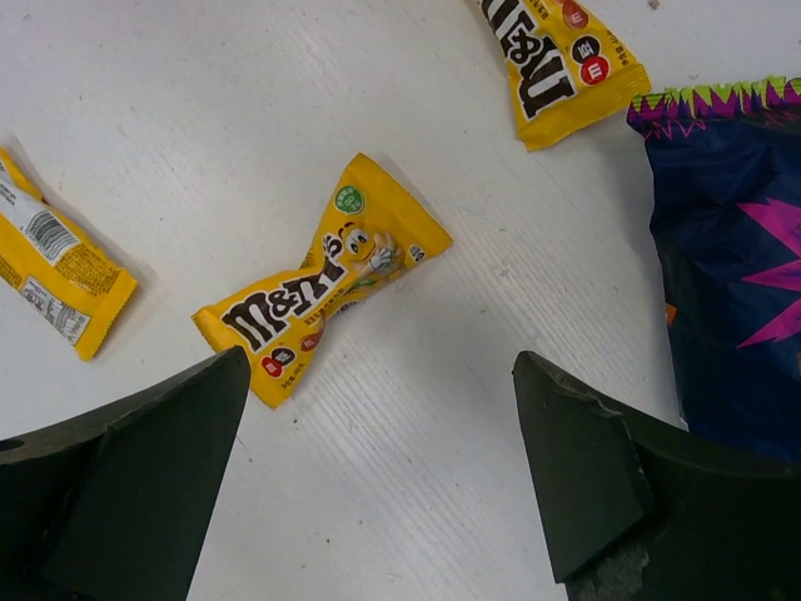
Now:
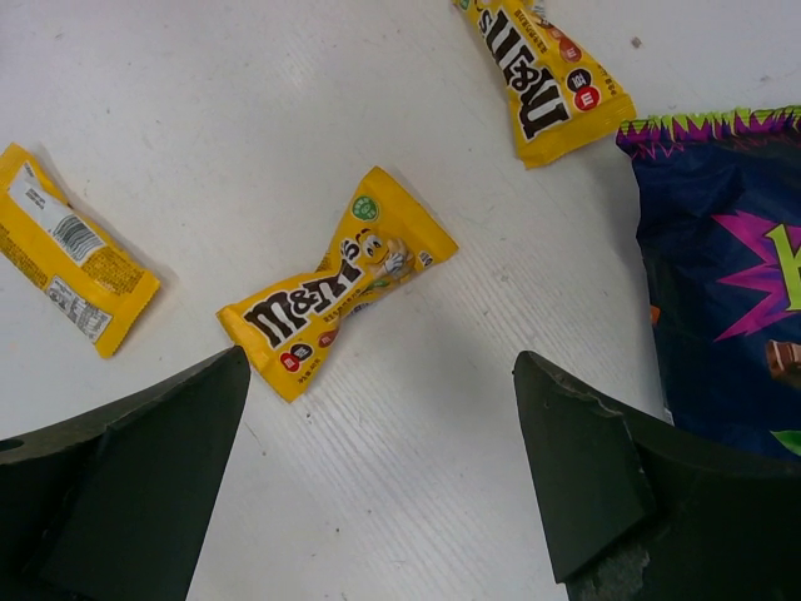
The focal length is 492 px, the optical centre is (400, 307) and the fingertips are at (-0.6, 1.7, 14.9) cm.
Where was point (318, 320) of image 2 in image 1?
[298, 323]
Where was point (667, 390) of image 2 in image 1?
[683, 398]
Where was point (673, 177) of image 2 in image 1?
[693, 159]
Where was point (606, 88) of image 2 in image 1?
[616, 57]
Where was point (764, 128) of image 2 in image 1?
[799, 99]
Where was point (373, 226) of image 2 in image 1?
[358, 218]
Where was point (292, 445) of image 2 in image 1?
[279, 452]
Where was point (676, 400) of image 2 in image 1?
[693, 409]
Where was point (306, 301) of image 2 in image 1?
[285, 302]
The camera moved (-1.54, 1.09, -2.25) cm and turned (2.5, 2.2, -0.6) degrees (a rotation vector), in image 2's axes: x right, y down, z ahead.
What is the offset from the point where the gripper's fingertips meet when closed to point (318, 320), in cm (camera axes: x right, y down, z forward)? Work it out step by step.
Match in image 1: (298, 323)
Lens distortion: small
Corrected for the turn = (298, 323) rotated by (-2.5, -2.2, 0.6) degrees = (278, 344)
Shift in x = 278 - 318 = -40 px
Pixels from centre = 278 - 400 = -122 px
Depth = (focal length · move right - pixels from centre · move ahead) / shift = (492 · (-1.54) - (-122) · (-2.25)) / (-40) = (-757.68 - 274.5) / (-40) = -1032.18 / (-40) = 25.8 cm
Right of the camera = (x - centre x) · depth / focal length = (318 - 400) · 25.8 / 492 = -4.3 cm
Down from the camera = (y - centre y) · depth / focal length = (320 - 307) · 25.8 / 492 = 0.7 cm
From the fingertips = (right, down, depth) - fingertips = (-4.3, 0.7, 25.8) - (-0.6, 1.7, 14.9) = (-3.7, -1.0, 10.9) cm
Is that point where the fingertips would close? no
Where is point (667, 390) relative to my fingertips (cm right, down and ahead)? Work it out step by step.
Match in image 1: (683, 398)
Lens distortion: small
Corrected for the turn = (683, 398) rotated by (-2.5, -2.2, 0.6) degrees = (660, 421)
Shift in y = 421 - 390 = 31 px
Pixels from centre = 421 - 307 = 114 px
Depth = (focal length · move down - pixels from centre · move ahead) / shift = (492 · 1.09 - 114 · (-2.25)) / 31 = (536.28 - (-256.5)) / 31 = 792.78 / 31 = 25.6 cm
Right of the camera ≈ 14.1 cm
Down from the camera ≈ 4.3 cm
From the fingertips = (right, down, depth) - fingertips = (14.1, 4.3, 25.6) - (-0.6, 1.7, 14.9) = (14.7, 2.6, 10.7) cm
Is that point where the fingertips would close? no
